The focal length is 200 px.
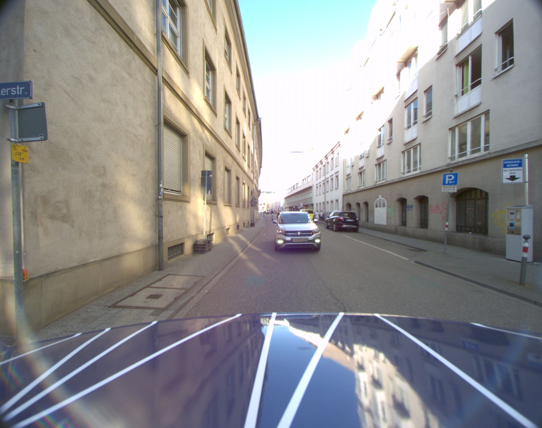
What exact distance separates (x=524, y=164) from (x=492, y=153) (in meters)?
1.31

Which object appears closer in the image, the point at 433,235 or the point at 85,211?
the point at 85,211

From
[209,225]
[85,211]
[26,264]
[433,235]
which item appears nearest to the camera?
[26,264]

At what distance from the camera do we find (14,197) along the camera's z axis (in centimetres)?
242

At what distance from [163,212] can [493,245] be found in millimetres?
10801

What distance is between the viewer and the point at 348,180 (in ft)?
71.6

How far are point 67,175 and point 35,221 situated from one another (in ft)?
2.51

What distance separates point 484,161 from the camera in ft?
23.1

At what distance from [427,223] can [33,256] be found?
45.7 ft

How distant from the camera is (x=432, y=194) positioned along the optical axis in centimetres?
966

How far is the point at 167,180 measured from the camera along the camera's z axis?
19.1 feet

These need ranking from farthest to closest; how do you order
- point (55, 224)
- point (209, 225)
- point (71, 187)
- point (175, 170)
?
1. point (209, 225)
2. point (175, 170)
3. point (71, 187)
4. point (55, 224)

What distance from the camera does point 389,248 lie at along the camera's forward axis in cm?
921

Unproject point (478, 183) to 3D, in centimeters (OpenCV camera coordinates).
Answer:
(789, -115, 743)

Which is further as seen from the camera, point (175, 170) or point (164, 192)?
point (175, 170)

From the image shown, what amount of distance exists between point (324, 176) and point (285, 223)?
80.9 ft

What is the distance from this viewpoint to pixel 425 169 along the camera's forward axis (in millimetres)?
10090

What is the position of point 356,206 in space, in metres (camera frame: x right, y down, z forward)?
(8.48, -0.75, 19.41)

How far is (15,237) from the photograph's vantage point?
2432 millimetres

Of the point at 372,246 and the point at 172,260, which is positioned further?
the point at 372,246

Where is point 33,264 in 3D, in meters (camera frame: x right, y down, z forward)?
(-3.03, 0.64, 2.60)

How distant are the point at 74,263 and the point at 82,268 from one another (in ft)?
0.57

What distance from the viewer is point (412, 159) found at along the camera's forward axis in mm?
11160
